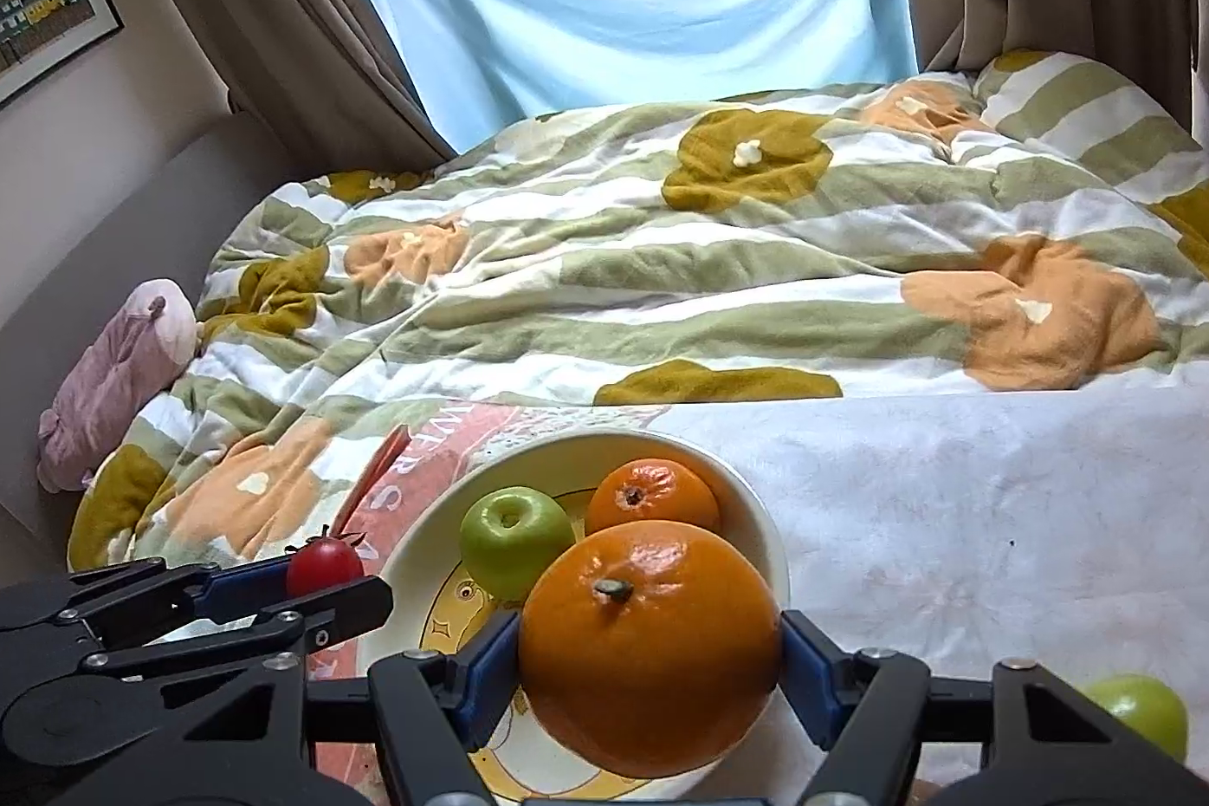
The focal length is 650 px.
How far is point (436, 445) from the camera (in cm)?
42.5
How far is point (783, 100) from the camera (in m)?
1.014
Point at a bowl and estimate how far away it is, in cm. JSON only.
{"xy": [440, 607], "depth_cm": 31.6}
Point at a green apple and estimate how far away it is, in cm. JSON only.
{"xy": [516, 529], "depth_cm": 27.6}
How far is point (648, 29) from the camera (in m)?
1.187
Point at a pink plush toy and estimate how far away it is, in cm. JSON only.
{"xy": [146, 345], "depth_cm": 80.7}
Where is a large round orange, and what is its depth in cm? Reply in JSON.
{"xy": [651, 631], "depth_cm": 11.5}
